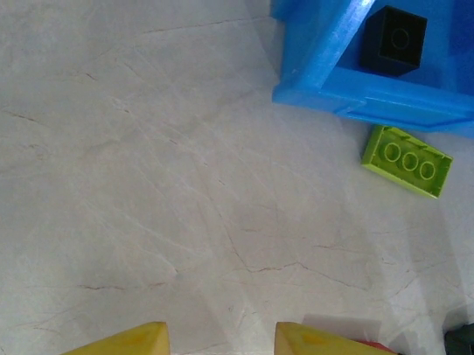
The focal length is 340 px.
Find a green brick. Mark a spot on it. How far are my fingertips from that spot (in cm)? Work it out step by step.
Where the fingertips would meet: pixel (221, 340), depth ≈ 9.3 cm
Green brick: pixel (395, 155), depth ≈ 23.5 cm
Forward = object depth - fingertip depth = 23.5 - 9.3 = 14.2 cm
Right of the fingertips ≈ 12.1 cm
Down from the fingertips ≈ -7.4 cm
Distance = sqrt(forward^2 + right^2 + down^2) = sqrt(14.2^2 + 12.1^2 + (-7.4)^2) = 20.1 cm
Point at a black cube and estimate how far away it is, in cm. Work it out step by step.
Location: (393, 32)
Edges: (363, 36), (422, 46)
Span in pixels = sqrt((422 - 363)^2 + (46 - 36)^2) = 60 px
Physical span ≈ 3.7 cm
Distance = focal length * physical span / span in pixels = 340 * 3.7 / 60 = 21.0 cm
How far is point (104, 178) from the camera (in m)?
0.20
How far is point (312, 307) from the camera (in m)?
0.24
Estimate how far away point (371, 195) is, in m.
0.24
